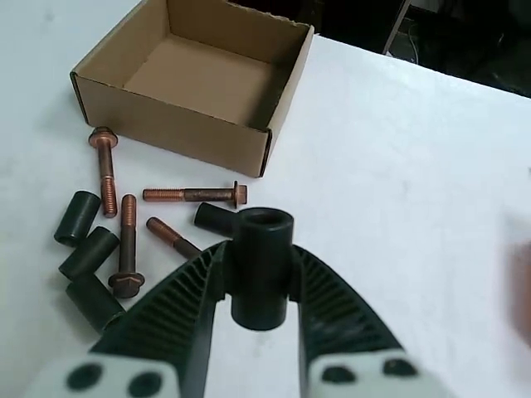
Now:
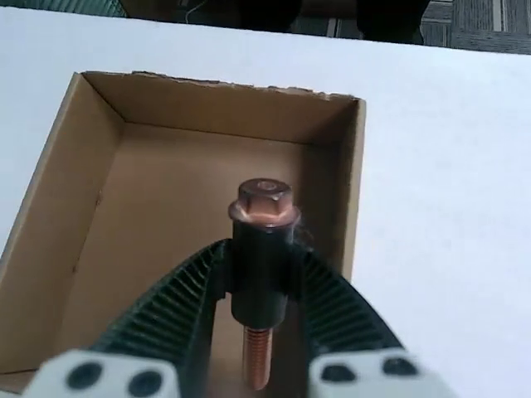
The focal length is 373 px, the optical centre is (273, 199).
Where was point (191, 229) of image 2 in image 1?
[200, 85]
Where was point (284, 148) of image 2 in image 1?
[263, 65]
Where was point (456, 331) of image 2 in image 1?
[346, 154]
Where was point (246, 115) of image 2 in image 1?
[246, 34]
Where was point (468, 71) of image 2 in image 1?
[370, 59]
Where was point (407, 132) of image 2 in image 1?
[334, 75]
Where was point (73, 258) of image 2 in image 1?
[124, 79]
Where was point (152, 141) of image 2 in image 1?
[183, 45]
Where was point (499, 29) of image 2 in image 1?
hidden
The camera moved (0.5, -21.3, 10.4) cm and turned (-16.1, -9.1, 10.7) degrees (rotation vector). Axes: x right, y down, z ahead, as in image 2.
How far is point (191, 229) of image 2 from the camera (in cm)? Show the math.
Match in image 1: (200, 85)
Lens distortion: small
Corrected for the turn = (200, 85) rotated by (16.1, 9.1, -10.7) degrees = (222, -26)
Parallax in y = -26 − 229 = -255 px
Pixels from centre = -26 − 199 = -225 px
Depth = (focal length × move down − pixels from centre × move ahead) ÷ parallax = (373 × (-21.3) − (-225) × 10.4) ÷ (-255) = (-7944.9 − (-2340)) ÷ (-255) = -5604.9 ÷ (-255) = 22.0 cm
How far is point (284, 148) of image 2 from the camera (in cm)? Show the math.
Match in image 1: (263, 65)
Lens distortion: small
Corrected for the turn = (263, 65) rotated by (16.1, 9.1, -10.7) degrees = (286, -72)
Parallax in y = -72 − 148 = -220 px
Pixels from centre = -72 − 199 = -271 px
Depth = (focal length × move down − pixels from centre × move ahead) ÷ parallax = (373 × (-21.3) − (-271) × 10.4) ÷ (-220) = (-7944.9 − (-2818.4)) ÷ (-220) = -5126.5 ÷ (-220) = 23.3 cm
